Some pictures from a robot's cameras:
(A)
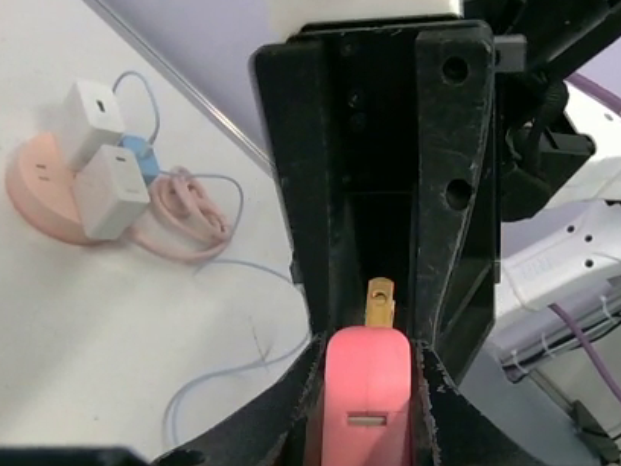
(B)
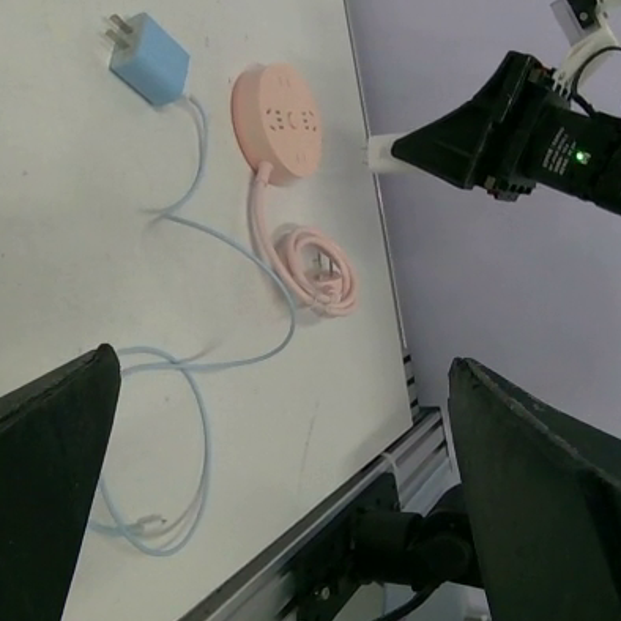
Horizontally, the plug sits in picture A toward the left.
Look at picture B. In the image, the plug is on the left.
